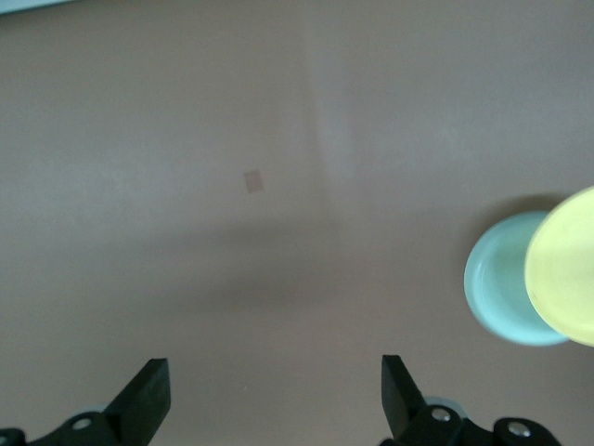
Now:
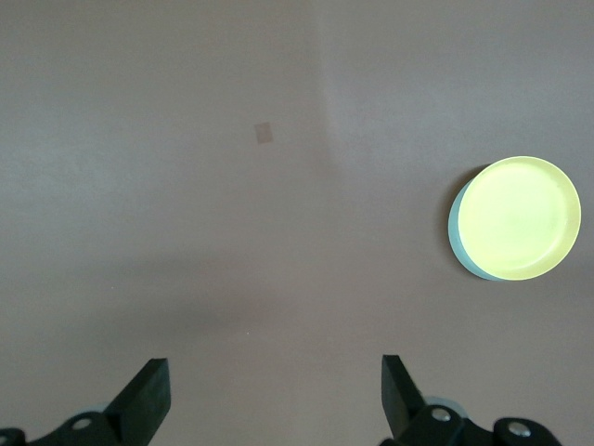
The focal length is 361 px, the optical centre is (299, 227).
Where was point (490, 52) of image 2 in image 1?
[513, 76]
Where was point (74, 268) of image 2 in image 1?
[79, 317]
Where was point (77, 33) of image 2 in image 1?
[68, 89]
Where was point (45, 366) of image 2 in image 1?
[58, 408]
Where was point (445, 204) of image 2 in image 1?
[460, 255]
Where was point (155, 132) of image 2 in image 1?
[145, 183]
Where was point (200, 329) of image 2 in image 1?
[199, 380]
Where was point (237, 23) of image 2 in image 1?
[221, 66]
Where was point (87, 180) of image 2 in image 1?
[85, 233]
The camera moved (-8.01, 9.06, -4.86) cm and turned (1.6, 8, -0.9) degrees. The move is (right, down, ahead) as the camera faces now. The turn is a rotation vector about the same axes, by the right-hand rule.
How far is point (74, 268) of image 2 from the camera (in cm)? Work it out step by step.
In image 1: (79, 317)
Lens distortion: small
Corrected for the turn = (79, 317) rotated by (-1.6, -8, 0.9) degrees = (-1, 334)
Parallax in x = -1 − 74 = -75 px
Pixels from centre = -1 − 299 = -300 px
Depth = (focal length × move right − pixels from centre × move ahead) / parallax = (361 × (-8.01) − (-300) × (-4.86)) / (-75) = (-2891.61 − 1458) / (-75) = -4349.61 / (-75) = 58.0 cm
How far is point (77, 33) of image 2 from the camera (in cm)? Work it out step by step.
In image 1: (68, 89)
Lens distortion: small
Corrected for the turn = (68, 89) rotated by (-1.6, -8, 0.9) degrees = (-5, 82)
Parallax in x = -5 − 77 = -82 px
Pixels from centre = -5 − 299 = -304 px
Depth = (focal length × move right − pixels from centre × move ahead) / parallax = (361 × (-8.01) − (-304) × (-4.86)) / (-82) = (-2891.61 − 1477.44) / (-82) = -4369.05 / (-82) = 53.3 cm
